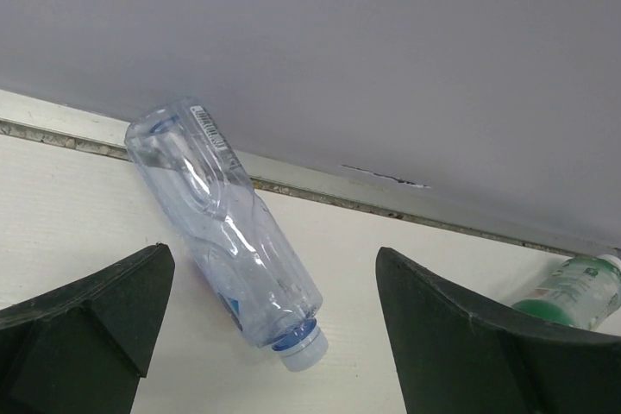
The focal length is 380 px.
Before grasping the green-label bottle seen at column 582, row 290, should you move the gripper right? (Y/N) Y.
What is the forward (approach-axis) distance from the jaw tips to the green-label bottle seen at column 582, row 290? 93 millimetres.
